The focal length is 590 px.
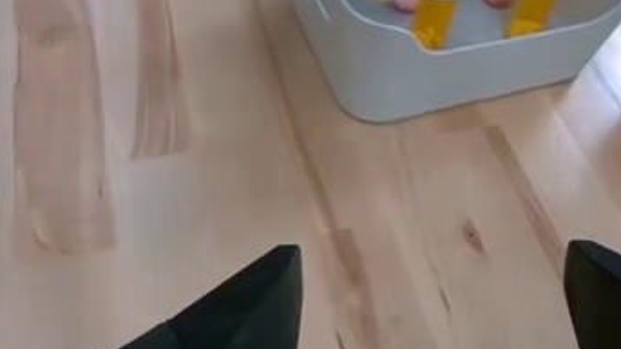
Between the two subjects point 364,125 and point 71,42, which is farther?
point 71,42

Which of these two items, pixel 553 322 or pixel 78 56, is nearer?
pixel 553 322

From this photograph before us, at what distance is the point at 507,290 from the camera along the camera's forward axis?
285 mm

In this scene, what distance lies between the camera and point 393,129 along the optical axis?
0.341 metres

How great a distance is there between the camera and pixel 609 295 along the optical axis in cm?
8.5

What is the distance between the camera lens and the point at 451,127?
34.4 cm

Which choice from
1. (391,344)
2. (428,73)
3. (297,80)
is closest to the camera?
(391,344)

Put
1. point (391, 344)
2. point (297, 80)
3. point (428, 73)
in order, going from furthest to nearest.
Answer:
point (297, 80), point (428, 73), point (391, 344)

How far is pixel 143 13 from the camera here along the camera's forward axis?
38.2 cm

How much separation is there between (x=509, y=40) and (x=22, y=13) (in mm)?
287

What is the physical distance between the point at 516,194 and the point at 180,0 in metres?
0.243

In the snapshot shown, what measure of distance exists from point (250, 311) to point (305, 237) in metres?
0.220

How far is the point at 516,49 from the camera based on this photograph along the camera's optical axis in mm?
316

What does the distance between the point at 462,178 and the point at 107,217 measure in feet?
0.605

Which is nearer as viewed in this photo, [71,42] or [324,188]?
[324,188]

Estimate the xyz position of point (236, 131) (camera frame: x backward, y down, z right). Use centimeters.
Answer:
(-33.4, -2.4, -3.9)

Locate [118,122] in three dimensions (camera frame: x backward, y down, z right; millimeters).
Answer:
(-333, -28, -101)

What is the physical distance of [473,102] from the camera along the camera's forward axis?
0.352 metres

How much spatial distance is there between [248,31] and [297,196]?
125mm

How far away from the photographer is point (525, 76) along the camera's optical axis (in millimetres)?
345

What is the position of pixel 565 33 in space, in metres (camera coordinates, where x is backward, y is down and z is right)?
(-0.318, -0.080, 0.145)

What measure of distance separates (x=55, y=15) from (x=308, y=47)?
15.3 centimetres

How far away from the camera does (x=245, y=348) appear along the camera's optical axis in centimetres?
7.5
